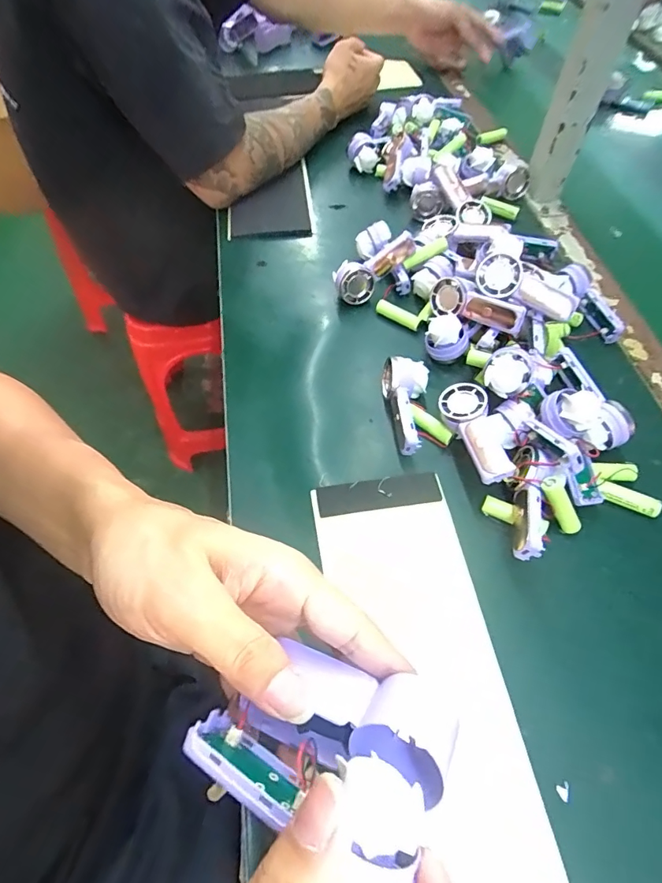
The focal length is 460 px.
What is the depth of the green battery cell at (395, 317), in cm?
48.1
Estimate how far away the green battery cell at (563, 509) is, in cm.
35.4
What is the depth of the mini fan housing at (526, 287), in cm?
41.7
